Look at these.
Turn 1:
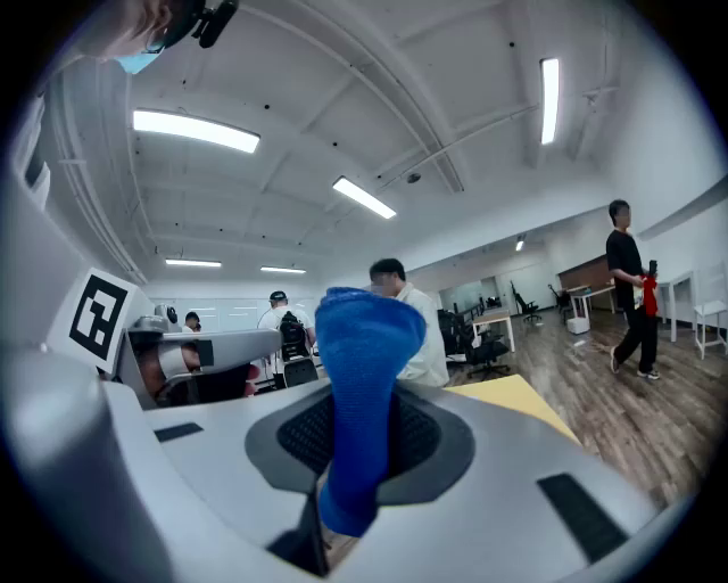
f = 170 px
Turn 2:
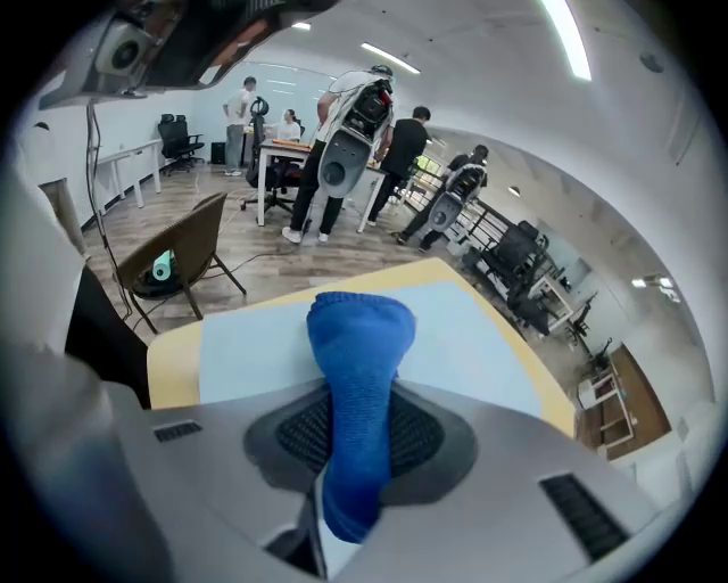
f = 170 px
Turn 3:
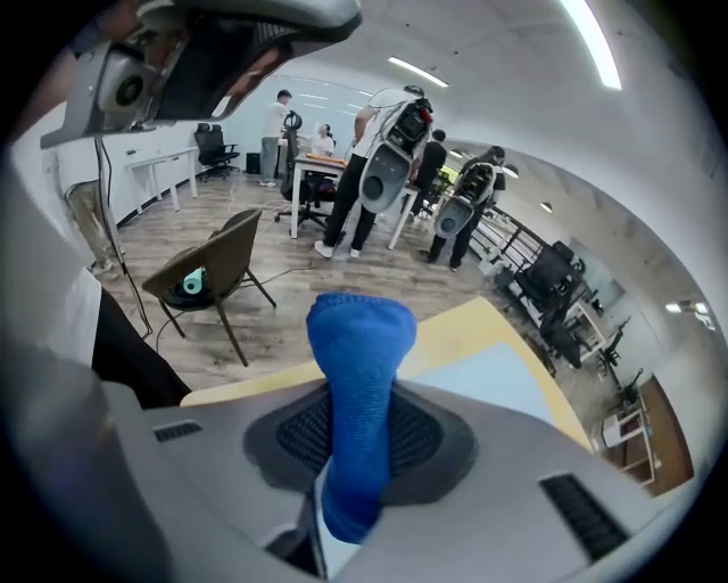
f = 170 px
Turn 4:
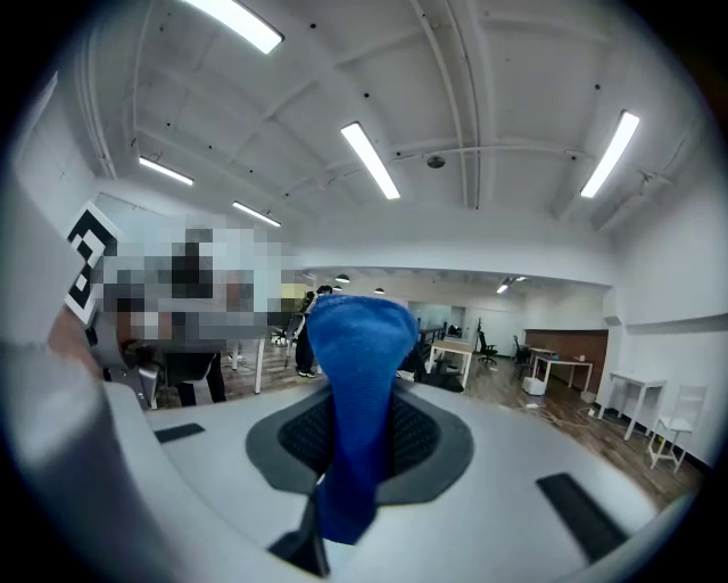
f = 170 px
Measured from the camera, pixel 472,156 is 1.89 metres away.
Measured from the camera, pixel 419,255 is 3.29 metres away.
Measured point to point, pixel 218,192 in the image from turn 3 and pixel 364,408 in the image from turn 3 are 3.78 metres apart.
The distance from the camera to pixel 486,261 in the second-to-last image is 2.58 metres.
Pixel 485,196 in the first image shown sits 2.80 metres from the camera.
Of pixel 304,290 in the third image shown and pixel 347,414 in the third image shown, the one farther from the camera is pixel 304,290 in the third image shown.
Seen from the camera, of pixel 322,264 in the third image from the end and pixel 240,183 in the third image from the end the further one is pixel 240,183 in the third image from the end.
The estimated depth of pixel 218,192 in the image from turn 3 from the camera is 2.18 metres.
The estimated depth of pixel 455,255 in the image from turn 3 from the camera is 2.19 metres.
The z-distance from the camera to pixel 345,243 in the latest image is 4.27 metres.
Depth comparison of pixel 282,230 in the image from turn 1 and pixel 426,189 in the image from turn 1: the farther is pixel 282,230 in the image from turn 1.
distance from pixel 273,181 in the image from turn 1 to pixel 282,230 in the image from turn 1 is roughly 1.61 metres
